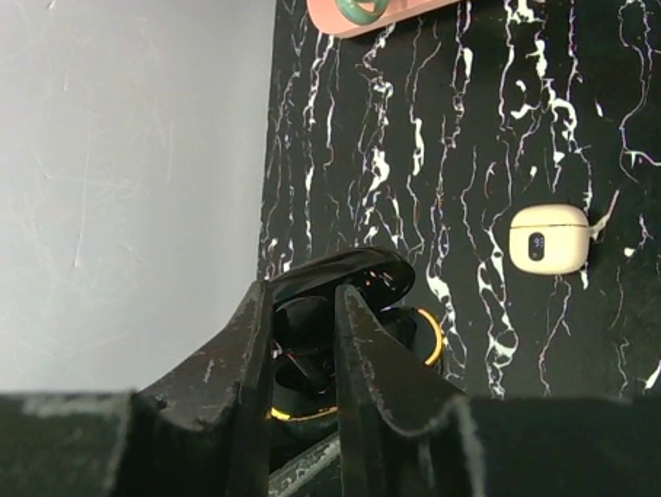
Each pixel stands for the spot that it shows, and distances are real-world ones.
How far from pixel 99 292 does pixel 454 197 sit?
43.3 centimetres

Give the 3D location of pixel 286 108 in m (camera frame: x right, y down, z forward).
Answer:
(-0.056, -0.177, 0.714)

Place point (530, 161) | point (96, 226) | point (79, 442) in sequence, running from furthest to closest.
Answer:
1. point (96, 226)
2. point (530, 161)
3. point (79, 442)

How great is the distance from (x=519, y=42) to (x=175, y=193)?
458mm

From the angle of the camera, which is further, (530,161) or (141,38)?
(141,38)

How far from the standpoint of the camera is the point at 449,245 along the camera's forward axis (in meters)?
0.468

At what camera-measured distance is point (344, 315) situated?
121 mm

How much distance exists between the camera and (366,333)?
0.355 ft

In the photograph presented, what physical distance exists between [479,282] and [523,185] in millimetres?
79

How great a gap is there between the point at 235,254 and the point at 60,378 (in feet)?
0.848

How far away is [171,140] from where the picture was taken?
2.362ft

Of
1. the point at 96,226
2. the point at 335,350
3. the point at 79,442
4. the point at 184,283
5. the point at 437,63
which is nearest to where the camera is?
the point at 79,442

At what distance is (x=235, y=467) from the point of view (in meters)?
0.068

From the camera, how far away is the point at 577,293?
372mm

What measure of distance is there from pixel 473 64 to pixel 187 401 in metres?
0.445

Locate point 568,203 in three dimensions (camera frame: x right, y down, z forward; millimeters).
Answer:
(159, -30, 384)

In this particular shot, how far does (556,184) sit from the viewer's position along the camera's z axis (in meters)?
0.392

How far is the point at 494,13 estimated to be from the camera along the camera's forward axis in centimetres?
45.0

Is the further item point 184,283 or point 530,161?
point 184,283

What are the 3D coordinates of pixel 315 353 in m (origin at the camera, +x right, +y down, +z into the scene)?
(-0.004, 0.029, 0.158)

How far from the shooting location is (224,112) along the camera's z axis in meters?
0.764

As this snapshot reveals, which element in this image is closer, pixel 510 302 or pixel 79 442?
pixel 79 442

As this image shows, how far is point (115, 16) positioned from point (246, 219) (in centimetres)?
30.1
